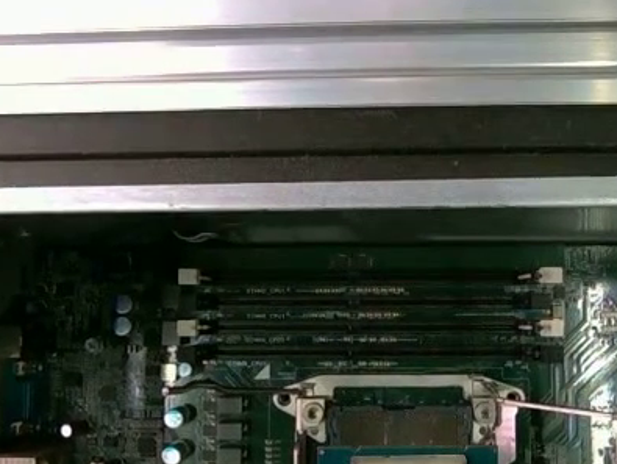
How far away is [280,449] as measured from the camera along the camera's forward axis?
0.25 meters

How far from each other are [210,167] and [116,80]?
20.9 cm

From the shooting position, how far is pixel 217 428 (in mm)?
250

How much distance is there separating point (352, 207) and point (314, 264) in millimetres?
148

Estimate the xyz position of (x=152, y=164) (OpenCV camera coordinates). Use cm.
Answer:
(-2.8, -1.2, 11.6)

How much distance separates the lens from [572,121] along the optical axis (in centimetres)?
10.7

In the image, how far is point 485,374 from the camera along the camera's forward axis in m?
0.24

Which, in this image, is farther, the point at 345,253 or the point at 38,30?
the point at 38,30

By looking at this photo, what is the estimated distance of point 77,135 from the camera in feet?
0.39

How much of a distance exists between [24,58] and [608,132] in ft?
0.93

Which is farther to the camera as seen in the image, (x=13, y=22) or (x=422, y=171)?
(x=13, y=22)

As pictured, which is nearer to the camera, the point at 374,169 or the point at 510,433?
the point at 374,169

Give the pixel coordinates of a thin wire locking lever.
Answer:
[570, 413]

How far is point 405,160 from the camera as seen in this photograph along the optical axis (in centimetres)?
11.1

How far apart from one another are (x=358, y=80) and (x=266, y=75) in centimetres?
4.3

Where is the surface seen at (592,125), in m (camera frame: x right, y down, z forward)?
(0.050, -0.019, 0.106)

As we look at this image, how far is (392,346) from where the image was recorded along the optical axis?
249 mm

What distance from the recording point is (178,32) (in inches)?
11.86
